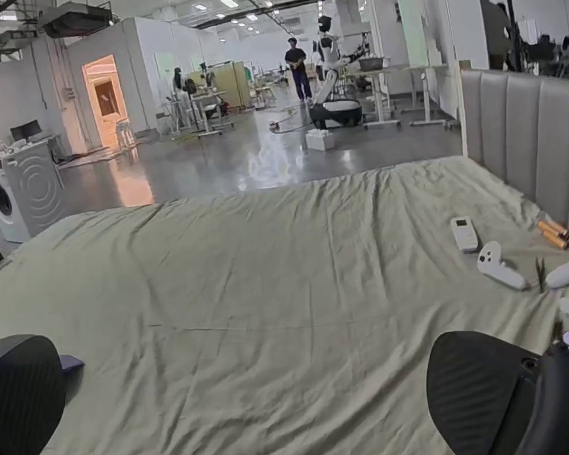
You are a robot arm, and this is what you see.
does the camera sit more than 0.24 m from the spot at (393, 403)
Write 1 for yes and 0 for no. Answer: 1
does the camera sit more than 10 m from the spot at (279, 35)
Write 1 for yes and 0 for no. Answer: 0
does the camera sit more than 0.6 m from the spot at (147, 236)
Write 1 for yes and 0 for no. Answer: 1
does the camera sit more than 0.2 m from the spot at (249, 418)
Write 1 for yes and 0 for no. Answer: 1
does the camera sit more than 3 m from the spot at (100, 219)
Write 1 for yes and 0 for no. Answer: 0
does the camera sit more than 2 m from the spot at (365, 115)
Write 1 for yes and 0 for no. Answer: 1
